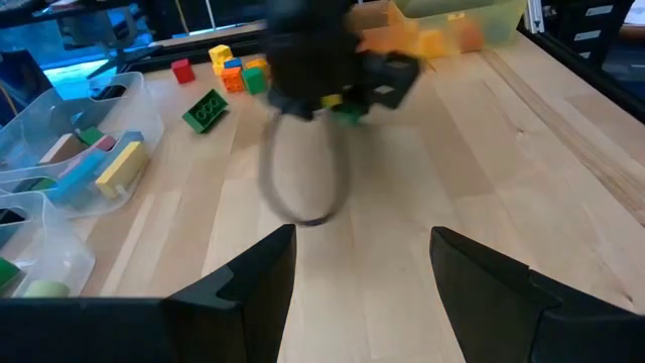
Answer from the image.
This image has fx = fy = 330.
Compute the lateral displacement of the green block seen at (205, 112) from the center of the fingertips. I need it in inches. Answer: That's 7.2 in to the left.
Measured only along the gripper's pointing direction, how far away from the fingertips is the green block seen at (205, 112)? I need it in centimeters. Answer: 37.3 cm more.
